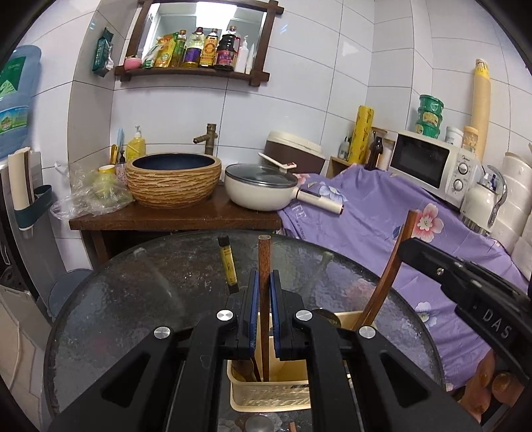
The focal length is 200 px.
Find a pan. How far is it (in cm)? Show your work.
Pixel: (253, 186)
Edge pixels: (224, 182), (334, 201)
Apparent span = sqrt((334 - 224)**2 + (201 - 182)**2) = 112 px
True span ~ 40.1 cm
Depth = focal length * true span / apparent span = 200 * 40.1 / 112 = 71.6 cm
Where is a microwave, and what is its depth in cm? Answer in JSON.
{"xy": [431, 173], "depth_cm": 65.0}
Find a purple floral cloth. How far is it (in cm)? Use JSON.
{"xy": [377, 200], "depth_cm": 81.5}
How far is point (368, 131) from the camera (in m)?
0.963
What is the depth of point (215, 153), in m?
0.977
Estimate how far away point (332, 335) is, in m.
0.063
